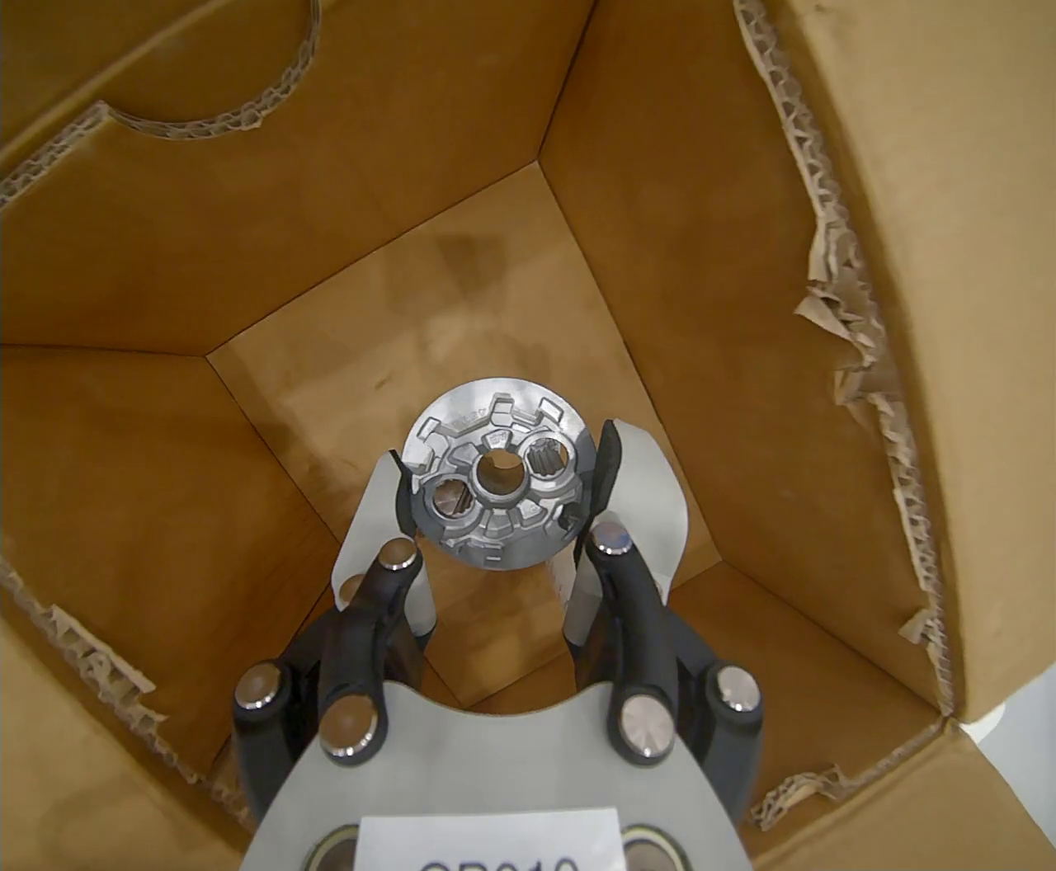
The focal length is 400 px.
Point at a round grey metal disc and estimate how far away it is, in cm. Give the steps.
Location: (501, 481)
Opposite edges: (498, 378), (498, 569)
Size in the image = 569 − 378 = 191 px
Real size ≈ 5.4 cm
Depth = focal length × real size / size in the image = 400 × 5.4 / 191 = 11.3 cm
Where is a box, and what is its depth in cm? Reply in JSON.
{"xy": [701, 249], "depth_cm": 14.1}
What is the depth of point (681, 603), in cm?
27.0
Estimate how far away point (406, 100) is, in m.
0.118
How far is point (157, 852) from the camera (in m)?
0.101
